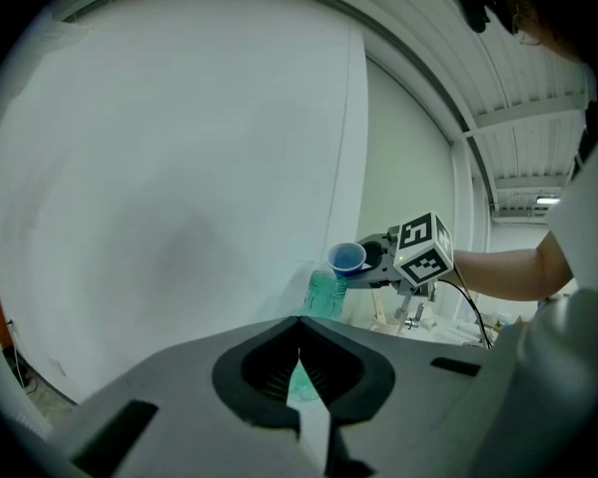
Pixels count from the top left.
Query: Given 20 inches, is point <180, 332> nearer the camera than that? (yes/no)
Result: Yes
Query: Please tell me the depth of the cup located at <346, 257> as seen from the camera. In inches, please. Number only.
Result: 11.9
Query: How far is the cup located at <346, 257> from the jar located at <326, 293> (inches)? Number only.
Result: 4.2
